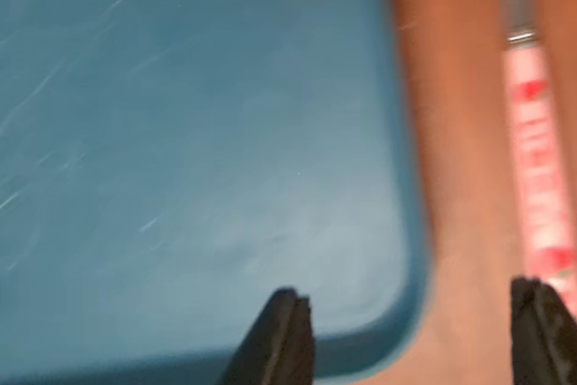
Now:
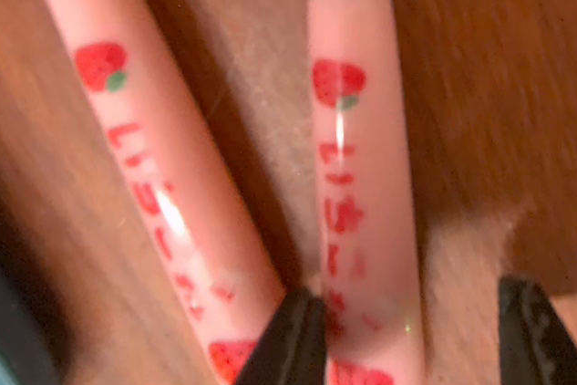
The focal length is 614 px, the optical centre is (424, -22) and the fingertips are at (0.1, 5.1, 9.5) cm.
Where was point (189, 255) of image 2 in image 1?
[547, 192]
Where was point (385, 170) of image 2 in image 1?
out of view
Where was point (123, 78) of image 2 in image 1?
[543, 97]
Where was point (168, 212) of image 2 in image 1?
[543, 166]
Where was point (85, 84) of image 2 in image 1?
[519, 98]
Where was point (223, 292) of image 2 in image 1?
[562, 215]
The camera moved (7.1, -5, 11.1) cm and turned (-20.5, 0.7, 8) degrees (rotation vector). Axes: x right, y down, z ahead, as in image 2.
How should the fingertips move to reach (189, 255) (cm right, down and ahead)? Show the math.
Match in image 1: (547, 192)
Lens distortion: small
With the camera's turn undone = (547, 192) rotated by (20.5, -0.7, -8) degrees = (545, -53)
Disparity in x = 545 − 189 = 356 px
Pixels from centre = 545 − 424 = 121 px
Depth = (focal length × move right − pixels from centre × move ahead) / disparity = (614 × 7.1 − 121 × 11.1) / 356 = (4359.4 − 1343.1) / 356 = 3016.3 / 356 = 8.5 cm
Right of the camera ≈ -3.2 cm
Down from the camera ≈ 3.6 cm
From the fingertips = (right, down, depth) − fingertips = (-3.2, 3.6, 8.5) − (0.1, 5.1, 9.5) = (-3.3, -1.5, -1.0) cm
Would closing now pinch that exact spot? maybe
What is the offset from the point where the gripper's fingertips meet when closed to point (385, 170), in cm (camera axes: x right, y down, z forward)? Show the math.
Match in image 1: out of view, so can't triangulate
Depth by eye ≈ 7.8 cm
Right of the camera ≈ -0.5 cm
Down from the camera ≈ 2.3 cm
From the fingertips = (right, down, depth) − fingertips = (-0.5, 2.3, 7.8) − (0.1, 5.1, 9.5) = (-0.6, -2.8, -1.7) cm
Would closing now pinch that exact spot? no
